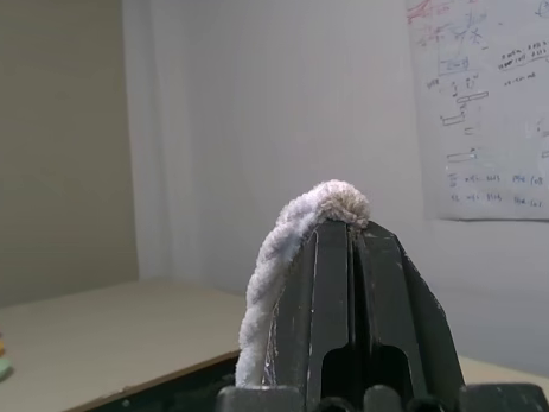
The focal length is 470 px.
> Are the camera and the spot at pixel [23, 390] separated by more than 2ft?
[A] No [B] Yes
[B]
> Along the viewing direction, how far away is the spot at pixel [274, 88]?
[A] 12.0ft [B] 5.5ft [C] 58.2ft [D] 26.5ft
[B]
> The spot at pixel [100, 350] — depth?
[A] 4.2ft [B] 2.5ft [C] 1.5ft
[A]
